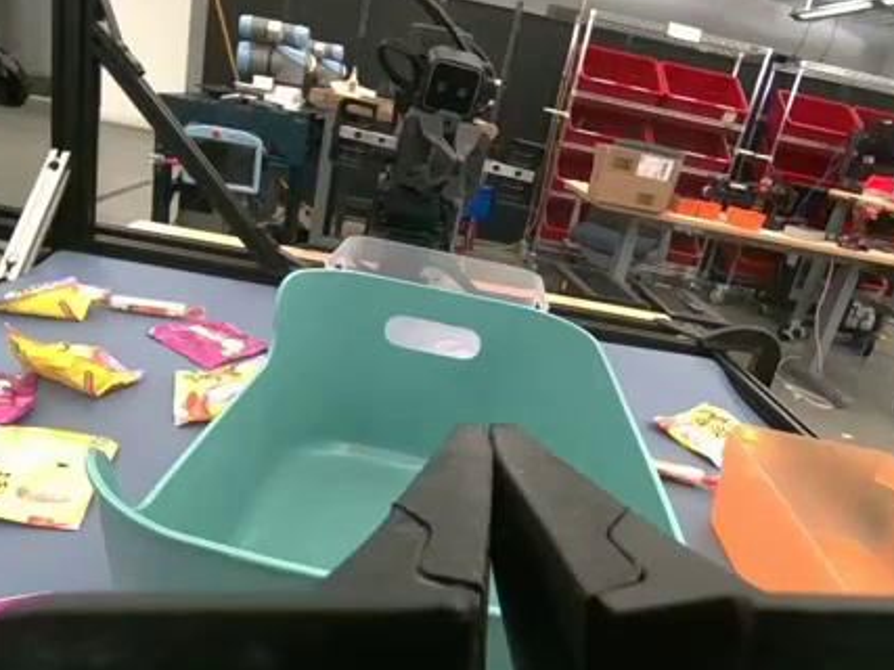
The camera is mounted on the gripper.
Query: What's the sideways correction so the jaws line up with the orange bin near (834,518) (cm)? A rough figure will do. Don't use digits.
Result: Twenty-six centimetres to the right
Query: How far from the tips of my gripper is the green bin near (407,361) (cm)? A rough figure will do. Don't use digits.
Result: Thirty-two centimetres
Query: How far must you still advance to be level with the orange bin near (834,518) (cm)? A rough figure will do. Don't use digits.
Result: Twenty-nine centimetres
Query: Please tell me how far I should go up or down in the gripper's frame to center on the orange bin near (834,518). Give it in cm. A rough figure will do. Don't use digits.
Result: Twenty-two centimetres down
